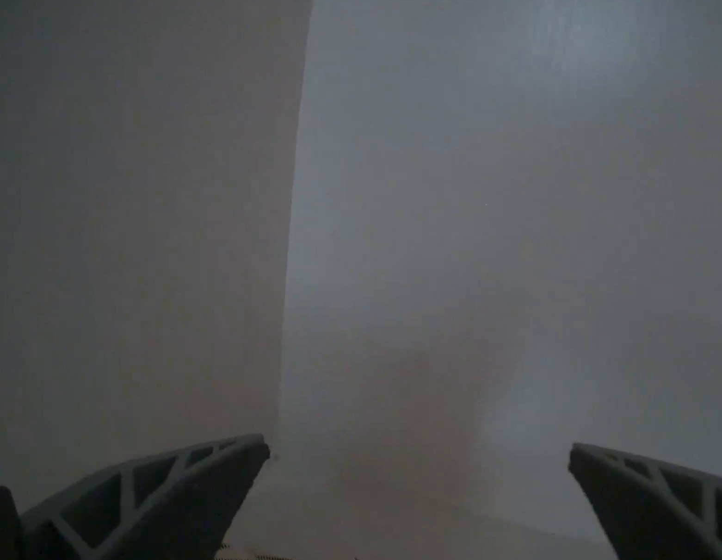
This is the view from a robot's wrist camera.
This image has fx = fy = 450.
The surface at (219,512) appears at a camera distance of 8.9 cm.
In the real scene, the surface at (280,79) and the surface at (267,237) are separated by 12.3 cm, point to point.
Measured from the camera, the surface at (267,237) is 38.3 cm away.
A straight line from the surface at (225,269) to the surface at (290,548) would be 26.4 cm long.
